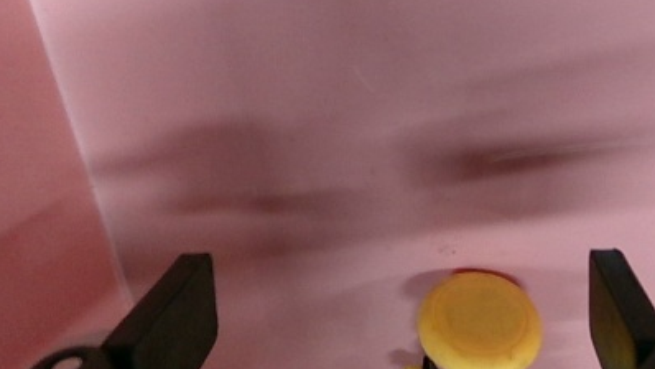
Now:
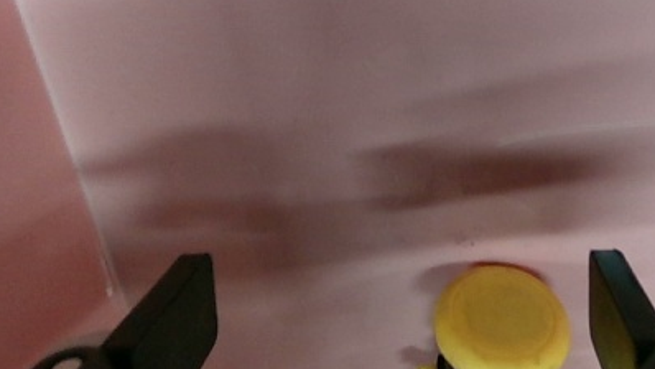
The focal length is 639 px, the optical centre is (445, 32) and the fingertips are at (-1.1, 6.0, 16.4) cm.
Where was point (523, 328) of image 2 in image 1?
[498, 327]
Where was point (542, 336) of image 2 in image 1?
[515, 334]
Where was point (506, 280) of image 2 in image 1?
[483, 285]
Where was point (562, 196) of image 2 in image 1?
[540, 196]
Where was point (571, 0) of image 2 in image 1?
[548, 8]
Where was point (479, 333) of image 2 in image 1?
[459, 332]
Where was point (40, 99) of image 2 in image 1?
[55, 103]
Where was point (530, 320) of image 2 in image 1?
[505, 319]
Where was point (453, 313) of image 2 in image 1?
[435, 316]
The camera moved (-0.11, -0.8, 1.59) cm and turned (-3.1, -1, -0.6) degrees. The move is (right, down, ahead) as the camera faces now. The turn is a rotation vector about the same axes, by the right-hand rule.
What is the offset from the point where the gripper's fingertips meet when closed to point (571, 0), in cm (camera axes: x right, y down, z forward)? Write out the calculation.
In image 1: (548, 8)
Lens distortion: small
Without the rotation = (548, 8) rotated by (3.1, 1, 0.6) degrees = (560, -26)
Shift in y = -26 - 0 = -26 px
Pixels from centre = -26 - 32 = -58 px
Depth = (focal length · move down - pixels from centre · move ahead) / shift = (639 · (-0.8) - (-58) · 1.59) / (-26) = (-511.2 - (-92.22)) / (-26) = -418.98 / (-26) = 16.1 cm
Right of the camera = (x - centre x) · depth / focal length = (571 - 445) · 16.1 / 639 = 3.2 cm
Down from the camera = (y - centre y) · depth / focal length = (0 - 32) · 16.1 / 639 = -0.8 cm
From the fingertips = (right, down, depth) - fingertips = (3.2, -0.8, 16.1) - (-1.1, 6.0, 16.4) = (4.3, -6.8, -0.3) cm
If I closed now, would that point be between the fingertips? no
